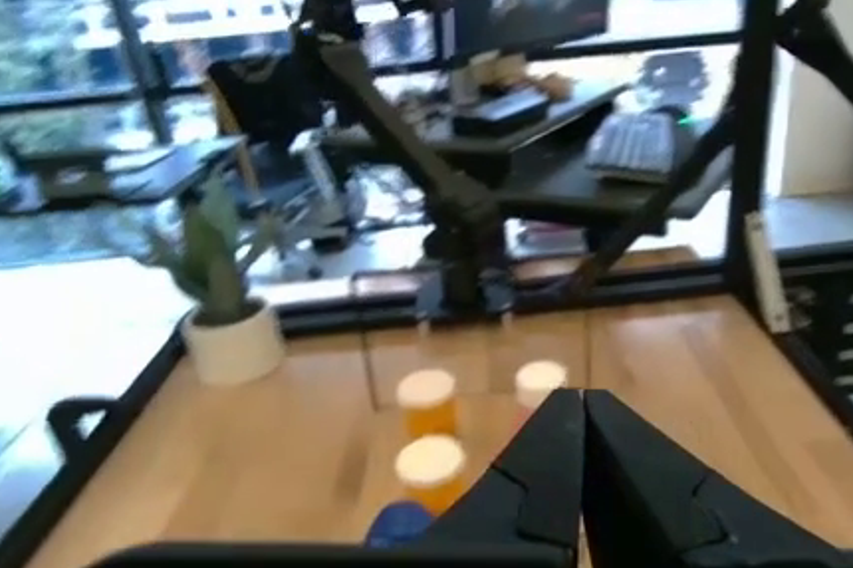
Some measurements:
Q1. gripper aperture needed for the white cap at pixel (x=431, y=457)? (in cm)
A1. 5

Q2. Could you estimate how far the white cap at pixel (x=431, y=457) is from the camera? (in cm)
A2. 45

